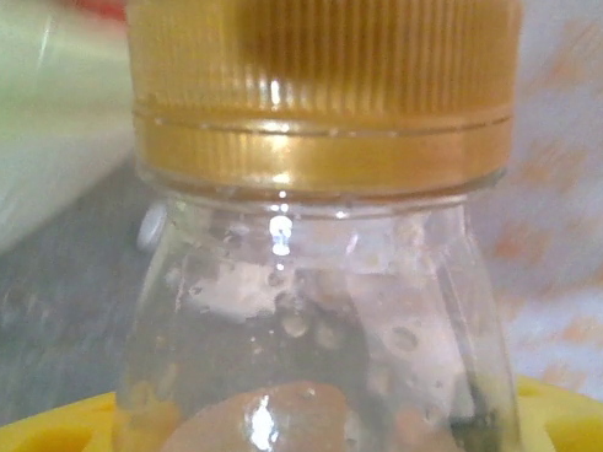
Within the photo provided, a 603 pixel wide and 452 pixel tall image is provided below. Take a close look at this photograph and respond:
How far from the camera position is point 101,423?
2.96 inches

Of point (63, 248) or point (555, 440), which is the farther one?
point (63, 248)

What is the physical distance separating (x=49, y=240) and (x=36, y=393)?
4.58 inches

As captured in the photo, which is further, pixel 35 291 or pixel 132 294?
pixel 132 294

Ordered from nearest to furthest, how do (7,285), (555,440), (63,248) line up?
(555,440) → (7,285) → (63,248)

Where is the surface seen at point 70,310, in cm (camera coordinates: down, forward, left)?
(6.6, 38.1, 18.1)

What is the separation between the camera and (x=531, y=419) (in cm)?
7.0

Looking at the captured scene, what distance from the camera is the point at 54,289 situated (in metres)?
0.378

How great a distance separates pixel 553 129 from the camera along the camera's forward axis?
0.376m

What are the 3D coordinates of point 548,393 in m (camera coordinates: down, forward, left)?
(0.027, 0.077, -0.040)

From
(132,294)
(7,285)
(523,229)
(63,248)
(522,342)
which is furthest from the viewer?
(522,342)

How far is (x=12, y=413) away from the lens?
0.334 m

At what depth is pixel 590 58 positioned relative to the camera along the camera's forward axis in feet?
1.092

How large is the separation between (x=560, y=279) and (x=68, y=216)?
46.2 cm

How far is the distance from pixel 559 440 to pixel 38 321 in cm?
37.8

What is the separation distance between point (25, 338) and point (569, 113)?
1.444ft

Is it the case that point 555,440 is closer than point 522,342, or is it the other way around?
point 555,440

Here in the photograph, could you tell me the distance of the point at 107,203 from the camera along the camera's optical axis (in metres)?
0.430

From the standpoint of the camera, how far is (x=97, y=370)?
0.379 meters

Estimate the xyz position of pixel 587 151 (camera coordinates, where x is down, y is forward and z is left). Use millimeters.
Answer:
(-59, 378, -228)

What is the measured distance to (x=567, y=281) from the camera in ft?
1.556

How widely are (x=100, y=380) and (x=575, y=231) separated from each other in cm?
42.4
